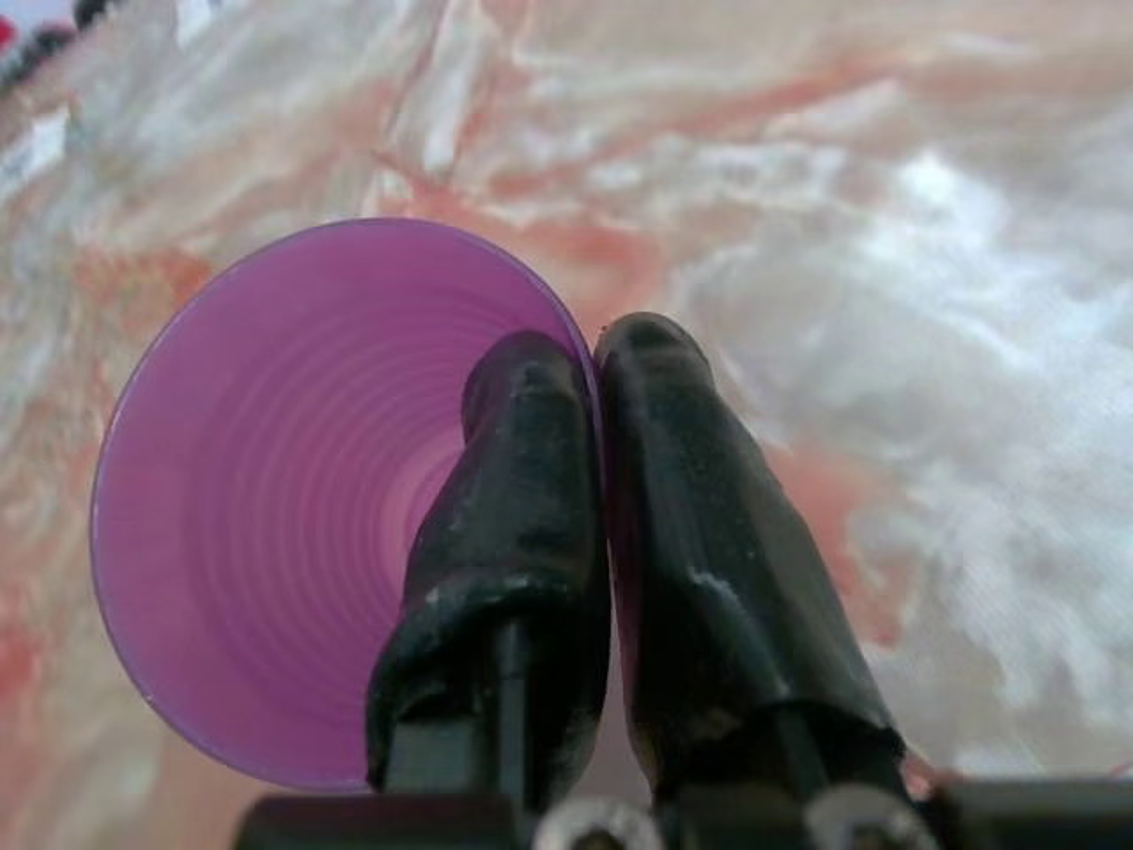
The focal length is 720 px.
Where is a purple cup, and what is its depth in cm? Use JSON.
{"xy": [280, 447], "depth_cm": 13.0}
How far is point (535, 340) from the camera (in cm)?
9.3
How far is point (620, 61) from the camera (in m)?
0.27
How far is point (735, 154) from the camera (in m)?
0.22
